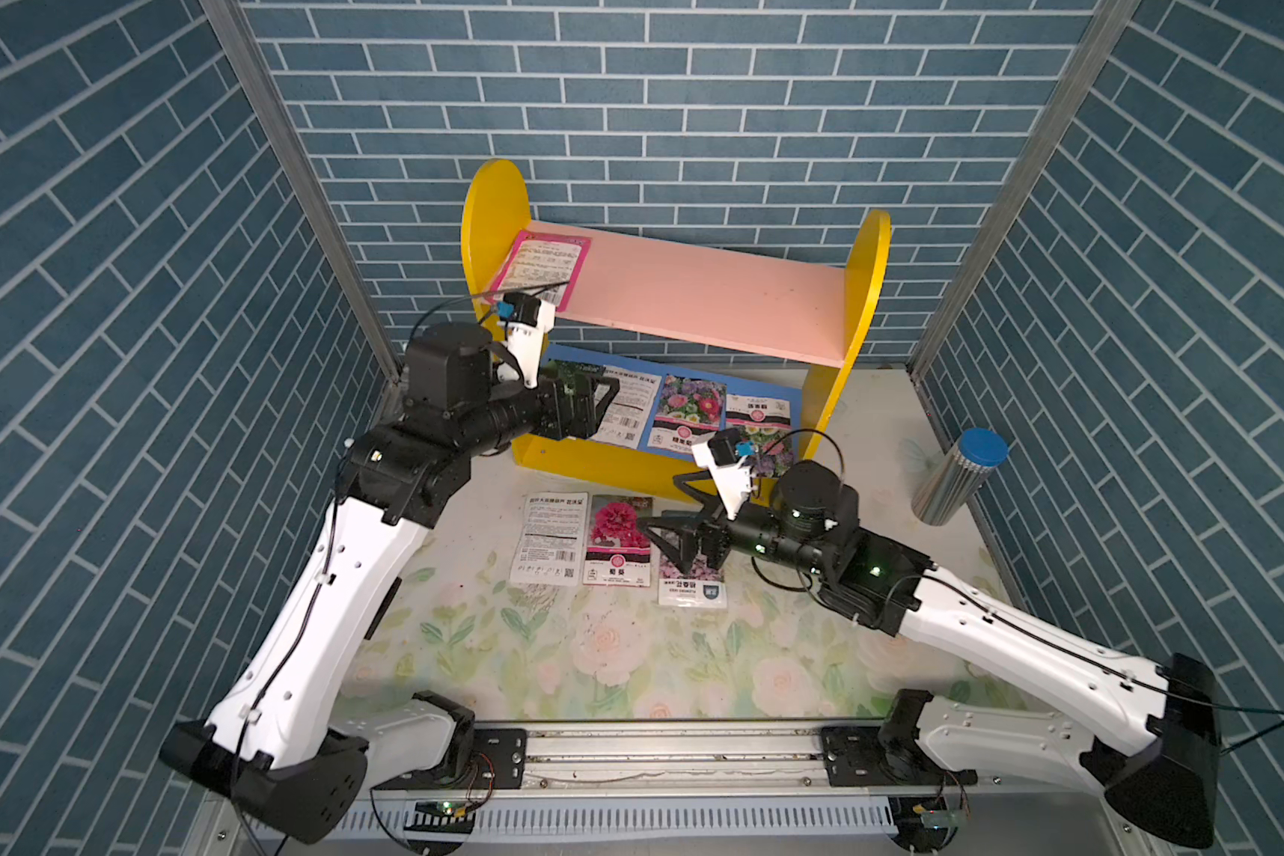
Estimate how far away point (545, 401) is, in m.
0.556
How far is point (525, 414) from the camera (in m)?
0.546
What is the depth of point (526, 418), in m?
0.547
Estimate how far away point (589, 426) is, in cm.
56.0
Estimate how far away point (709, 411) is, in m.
0.971
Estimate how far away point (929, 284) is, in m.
1.107
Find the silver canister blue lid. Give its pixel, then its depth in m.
(947, 494), 0.921 m
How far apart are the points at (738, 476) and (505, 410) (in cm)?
25.2
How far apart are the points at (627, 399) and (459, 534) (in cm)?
38.0
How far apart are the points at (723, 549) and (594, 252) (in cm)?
47.9
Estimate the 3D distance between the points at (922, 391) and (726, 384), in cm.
55.7
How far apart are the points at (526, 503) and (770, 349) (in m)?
0.546
